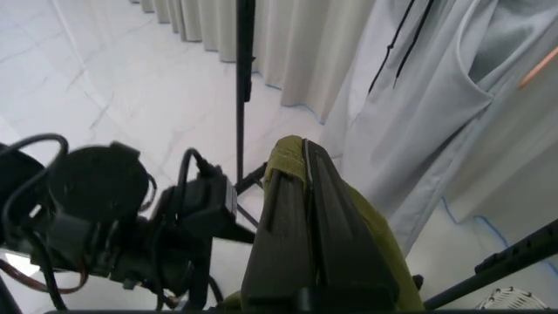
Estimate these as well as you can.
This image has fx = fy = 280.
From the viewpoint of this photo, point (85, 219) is 21 centimeters away.
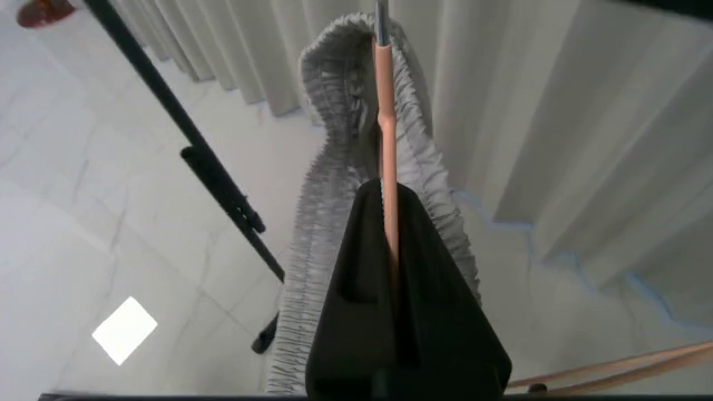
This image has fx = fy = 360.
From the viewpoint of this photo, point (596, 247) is 103 centimeters away.
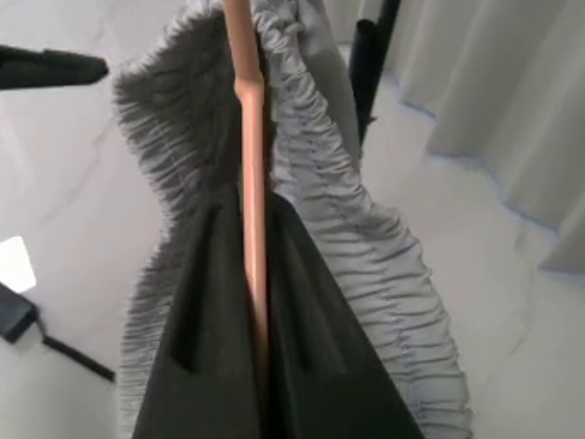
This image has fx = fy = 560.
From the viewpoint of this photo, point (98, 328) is 118 centimeters away.
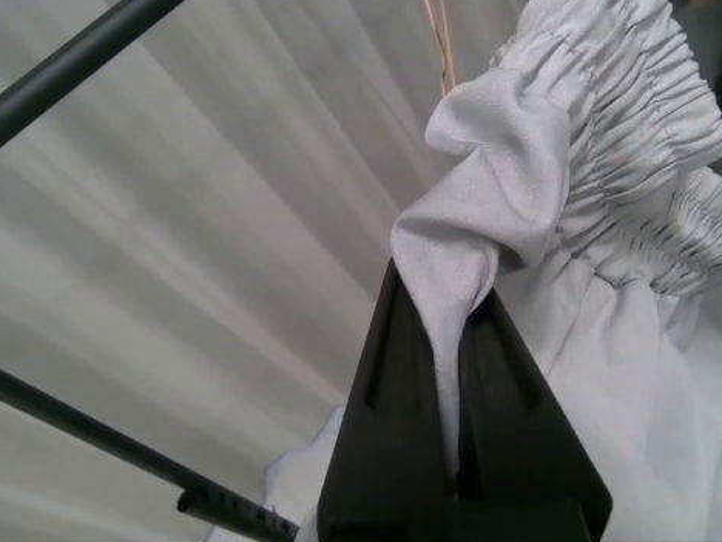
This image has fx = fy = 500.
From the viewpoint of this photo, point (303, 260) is 123 centimeters away.
